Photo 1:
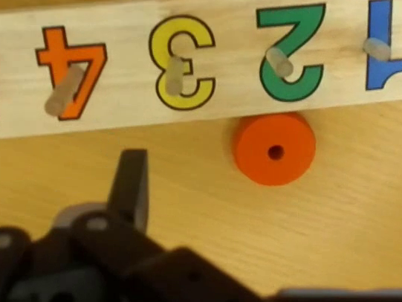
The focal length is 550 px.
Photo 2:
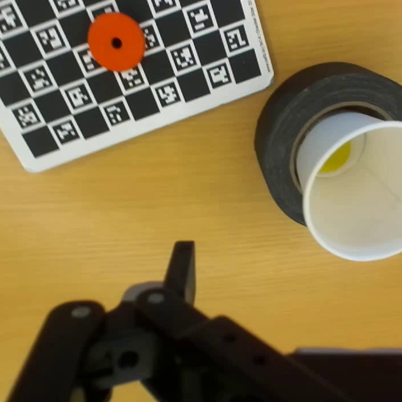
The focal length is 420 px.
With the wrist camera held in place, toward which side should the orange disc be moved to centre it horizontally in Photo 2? right
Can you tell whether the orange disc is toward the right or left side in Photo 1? right
